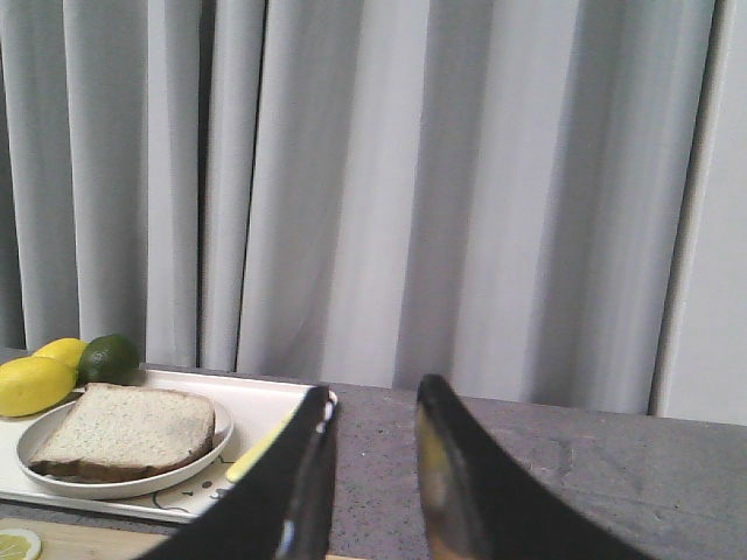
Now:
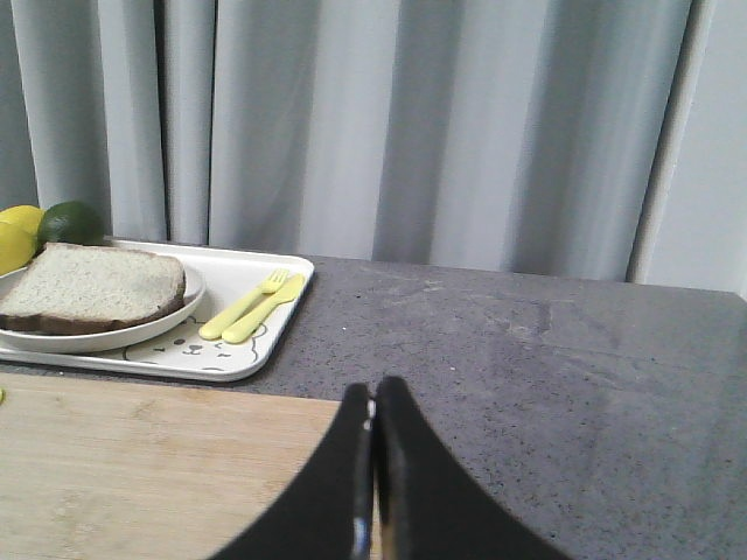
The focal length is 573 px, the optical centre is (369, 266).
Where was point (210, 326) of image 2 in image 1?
[237, 467]
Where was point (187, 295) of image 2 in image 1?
[216, 434]
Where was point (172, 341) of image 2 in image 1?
[200, 483]
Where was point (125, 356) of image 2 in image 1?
[155, 501]
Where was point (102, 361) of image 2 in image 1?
[134, 508]
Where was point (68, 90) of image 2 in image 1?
[115, 229]
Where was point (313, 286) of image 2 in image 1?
[336, 419]
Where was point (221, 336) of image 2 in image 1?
hidden
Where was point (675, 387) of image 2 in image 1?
[698, 540]
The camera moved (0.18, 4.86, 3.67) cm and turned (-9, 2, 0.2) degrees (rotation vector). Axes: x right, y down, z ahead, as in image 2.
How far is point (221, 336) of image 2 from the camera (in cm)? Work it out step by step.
Match in image 1: hidden, so can't triangulate
Estimated depth ~ 52.9 cm
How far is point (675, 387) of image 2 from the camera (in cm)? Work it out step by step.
Match in image 1: (698, 540)
Lens distortion: small
Without the rotation = (698, 540) rotated by (9, -2, -0.2) degrees = (655, 431)
Parallax in y = 431 - 387 = 44 px
Pixels from centre = 431 - 266 = 165 px
Depth = (focal length * move down - pixels from centre * move ahead) / parallax = (573 * 4.86 - 165 * 3.67) / 44 = (2784.78 - 605.55) / 44 = 2179.23 / 44 = 49.5 cm
